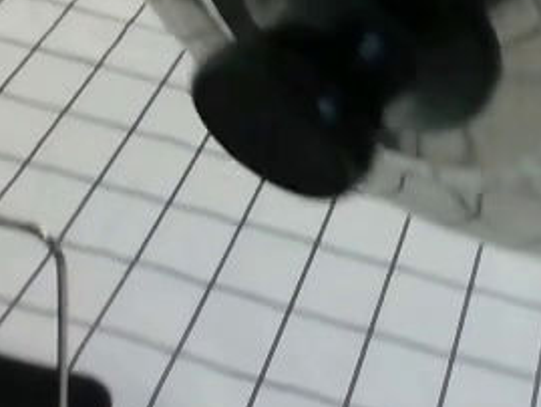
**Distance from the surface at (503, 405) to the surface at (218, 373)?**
approximately 13.6 centimetres

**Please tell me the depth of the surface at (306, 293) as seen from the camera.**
approximately 61.7 centimetres

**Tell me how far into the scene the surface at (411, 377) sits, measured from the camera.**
approximately 58.1 centimetres

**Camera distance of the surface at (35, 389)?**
approximately 53.1 centimetres

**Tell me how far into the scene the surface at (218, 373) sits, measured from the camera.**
approximately 57.2 centimetres

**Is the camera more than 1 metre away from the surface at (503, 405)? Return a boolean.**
false

